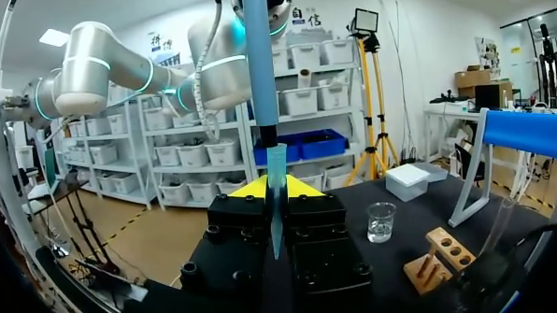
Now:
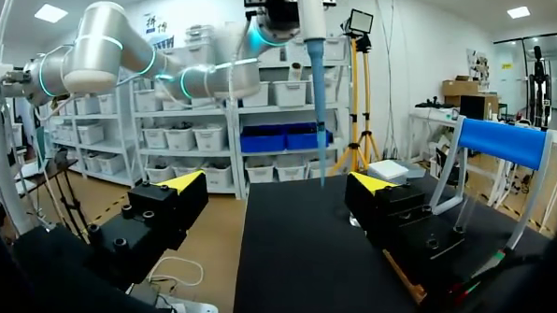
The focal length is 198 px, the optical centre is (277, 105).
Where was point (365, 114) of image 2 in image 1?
[380, 116]
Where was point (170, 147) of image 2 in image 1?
[183, 164]
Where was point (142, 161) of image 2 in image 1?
[156, 179]
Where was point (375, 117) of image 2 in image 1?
[390, 118]
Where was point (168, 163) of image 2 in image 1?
[182, 180]
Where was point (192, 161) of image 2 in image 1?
[206, 176]
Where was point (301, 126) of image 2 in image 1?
[315, 134]
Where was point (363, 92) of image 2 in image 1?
[375, 93]
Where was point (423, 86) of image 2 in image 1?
[436, 81]
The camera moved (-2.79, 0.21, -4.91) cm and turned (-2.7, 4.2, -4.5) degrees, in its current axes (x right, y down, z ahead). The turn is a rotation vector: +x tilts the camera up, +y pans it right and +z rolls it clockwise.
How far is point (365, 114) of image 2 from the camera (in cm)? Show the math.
In image 1: (380, 116)
Lens distortion: too large to triangulate
Estimated depth ≈ 197.7 cm
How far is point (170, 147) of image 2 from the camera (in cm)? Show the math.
In image 1: (183, 164)
Lens distortion: too large to triangulate
Estimated depth ≈ 183.3 cm
